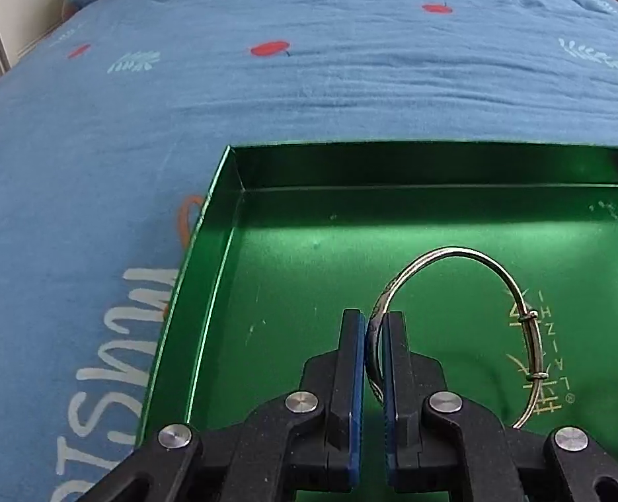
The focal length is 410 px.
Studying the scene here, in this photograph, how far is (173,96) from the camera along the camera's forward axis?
347 millimetres

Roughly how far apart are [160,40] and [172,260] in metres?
0.411

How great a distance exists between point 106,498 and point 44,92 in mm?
573

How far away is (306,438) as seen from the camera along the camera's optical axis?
7.1 centimetres

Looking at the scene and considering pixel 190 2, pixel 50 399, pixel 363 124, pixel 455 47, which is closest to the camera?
pixel 50 399

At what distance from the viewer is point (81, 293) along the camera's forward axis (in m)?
0.210

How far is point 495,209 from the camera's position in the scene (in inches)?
8.26

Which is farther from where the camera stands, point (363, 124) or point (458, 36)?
point (458, 36)

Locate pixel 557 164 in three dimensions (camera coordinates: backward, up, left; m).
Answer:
(-0.204, 0.050, -0.146)

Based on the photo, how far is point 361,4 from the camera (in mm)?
490

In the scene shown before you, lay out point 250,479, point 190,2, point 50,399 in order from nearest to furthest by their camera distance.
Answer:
1. point 250,479
2. point 50,399
3. point 190,2

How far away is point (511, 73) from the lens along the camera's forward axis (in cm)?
32.6

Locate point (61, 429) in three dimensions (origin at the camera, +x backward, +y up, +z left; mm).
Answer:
(-157, -87, 123)

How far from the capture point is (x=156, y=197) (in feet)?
0.830

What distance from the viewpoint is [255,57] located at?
15.13 inches

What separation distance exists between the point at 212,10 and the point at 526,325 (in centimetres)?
61.1

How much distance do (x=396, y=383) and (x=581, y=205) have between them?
196 mm

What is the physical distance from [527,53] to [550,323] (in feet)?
1.115

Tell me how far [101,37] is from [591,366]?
760 mm

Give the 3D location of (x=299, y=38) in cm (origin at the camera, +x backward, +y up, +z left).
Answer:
(-41.2, 23.6, 1.7)

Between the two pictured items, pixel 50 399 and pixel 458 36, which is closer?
pixel 50 399

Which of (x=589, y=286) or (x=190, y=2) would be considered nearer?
(x=589, y=286)

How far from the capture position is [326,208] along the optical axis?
0.226 m
